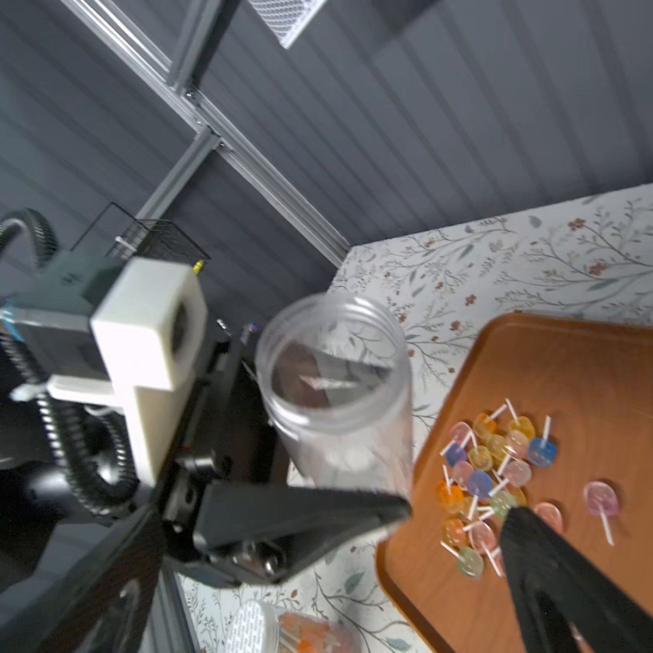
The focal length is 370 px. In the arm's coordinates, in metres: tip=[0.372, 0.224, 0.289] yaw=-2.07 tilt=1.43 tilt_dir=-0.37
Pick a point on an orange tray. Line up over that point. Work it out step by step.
Orange tray: at (623, 384)
Where the gripper would land: below the picture
Offset right in the picture ~ 0.091 m
Offset up in the picture ~ 0.170 m
Picture right, in the arm's axes = (cos(yaw), sin(yaw)) = (cos(-2.07), sin(-2.07)) = (-0.479, -0.878)
Picture up, in the arm's axes = (-sin(yaw), cos(yaw)) = (0.878, -0.479)
Move = offset right * picture right + offset up * picture up = 0.091 * (-0.479, -0.878) + 0.170 * (0.878, -0.479) = (0.106, -0.161) m
Goal = tip + move = (0.372, 0.224) + (0.106, -0.161) = (0.478, 0.063) m
Length of the move = sqrt(0.106**2 + (-0.161)**2) = 0.193 m
Lined up before the move (within 0.02 m)? 0.193 >= 0.02, so no
